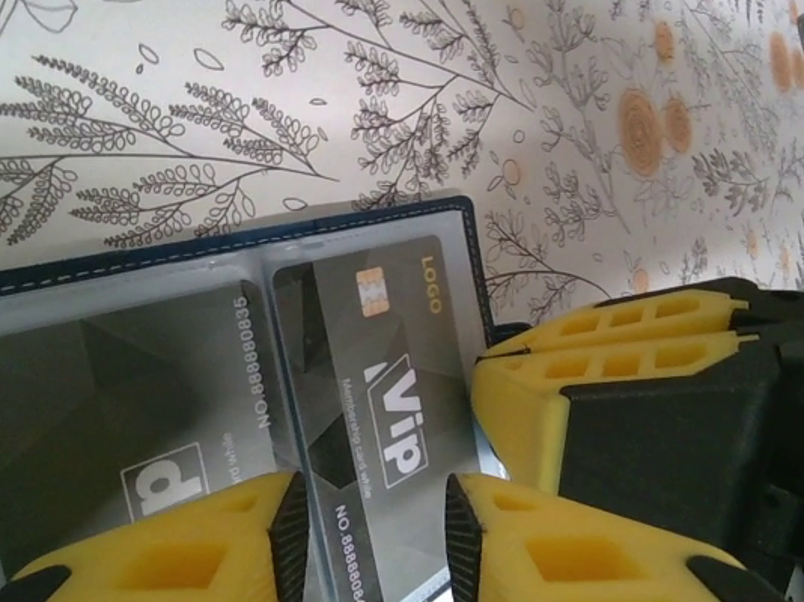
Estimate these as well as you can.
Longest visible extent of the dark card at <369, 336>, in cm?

Looks like 8.6 centimeters.

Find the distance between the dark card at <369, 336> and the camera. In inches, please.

5.5 inches from the camera.

